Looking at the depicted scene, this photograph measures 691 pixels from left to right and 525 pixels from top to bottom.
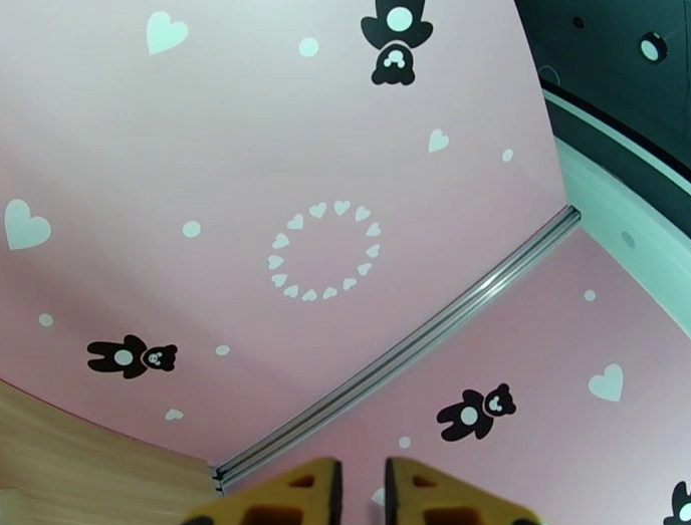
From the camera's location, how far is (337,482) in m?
0.080

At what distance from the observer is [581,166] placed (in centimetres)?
255.8

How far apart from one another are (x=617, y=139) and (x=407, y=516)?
2.539 m

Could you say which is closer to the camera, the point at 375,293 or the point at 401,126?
the point at 401,126

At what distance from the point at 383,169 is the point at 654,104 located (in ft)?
10.217

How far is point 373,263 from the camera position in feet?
2.138

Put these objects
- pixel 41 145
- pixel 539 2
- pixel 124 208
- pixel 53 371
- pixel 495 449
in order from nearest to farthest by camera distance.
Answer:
pixel 41 145, pixel 124 208, pixel 53 371, pixel 495 449, pixel 539 2

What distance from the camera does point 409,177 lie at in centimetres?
58.0

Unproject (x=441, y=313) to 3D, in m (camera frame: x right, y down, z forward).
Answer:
(0.185, 0.098, 0.799)

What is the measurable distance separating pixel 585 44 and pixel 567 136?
957mm

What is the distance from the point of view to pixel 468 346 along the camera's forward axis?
0.763 m

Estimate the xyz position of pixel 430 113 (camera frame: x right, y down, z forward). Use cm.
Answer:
(11.2, -19.7, 52.9)

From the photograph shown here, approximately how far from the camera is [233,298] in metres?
0.581

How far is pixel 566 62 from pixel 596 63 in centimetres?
38.7

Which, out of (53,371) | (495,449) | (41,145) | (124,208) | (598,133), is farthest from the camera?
(598,133)

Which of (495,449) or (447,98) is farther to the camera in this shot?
(495,449)

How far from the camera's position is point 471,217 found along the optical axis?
0.682 meters

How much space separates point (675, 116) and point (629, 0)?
0.928 m

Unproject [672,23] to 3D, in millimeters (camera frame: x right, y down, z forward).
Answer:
(2104, -1567, 1684)

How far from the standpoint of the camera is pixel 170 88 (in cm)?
37.9

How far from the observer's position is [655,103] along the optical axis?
91.86 inches

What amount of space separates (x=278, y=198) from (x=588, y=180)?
9.006 feet

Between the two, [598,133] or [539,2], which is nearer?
[598,133]
